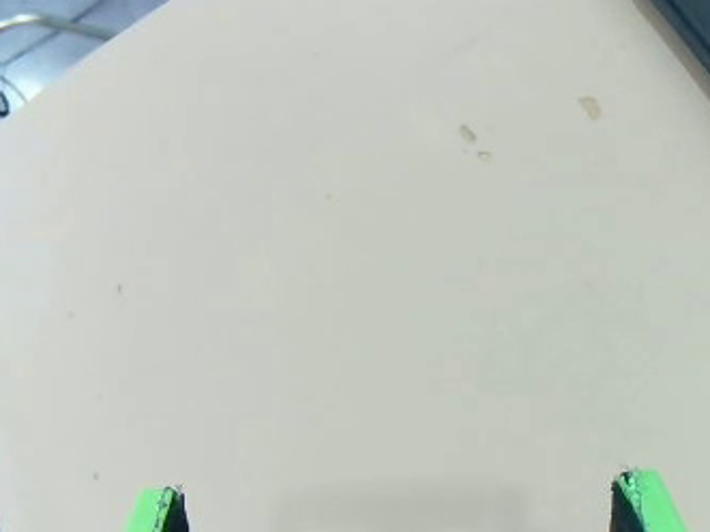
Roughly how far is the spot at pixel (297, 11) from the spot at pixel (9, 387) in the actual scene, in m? ~0.248 metres.
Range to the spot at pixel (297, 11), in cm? ~38.9 centimetres.
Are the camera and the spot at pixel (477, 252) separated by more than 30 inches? No.
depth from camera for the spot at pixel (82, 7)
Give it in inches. ~62.5 inches.
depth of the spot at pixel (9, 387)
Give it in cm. ~38.7 centimetres.
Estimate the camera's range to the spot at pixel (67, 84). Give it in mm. ~422 millimetres.
